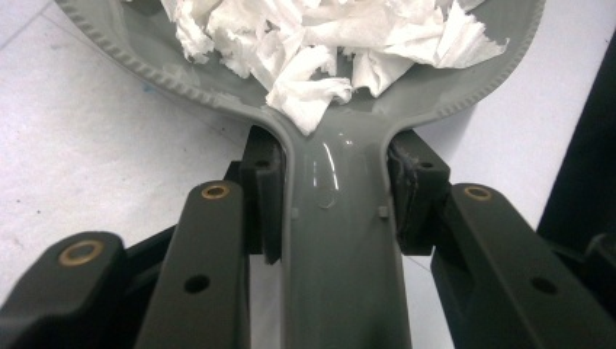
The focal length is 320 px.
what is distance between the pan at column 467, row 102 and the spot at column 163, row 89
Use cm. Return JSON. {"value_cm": 9.0}
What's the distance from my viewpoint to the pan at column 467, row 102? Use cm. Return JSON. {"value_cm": 9.9}
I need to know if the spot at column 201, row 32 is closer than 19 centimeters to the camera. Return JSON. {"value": true}
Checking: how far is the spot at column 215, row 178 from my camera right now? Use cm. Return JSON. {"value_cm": 10.2}
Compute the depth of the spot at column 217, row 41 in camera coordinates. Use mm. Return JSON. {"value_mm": 101}
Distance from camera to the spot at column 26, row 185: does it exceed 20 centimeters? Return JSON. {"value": false}
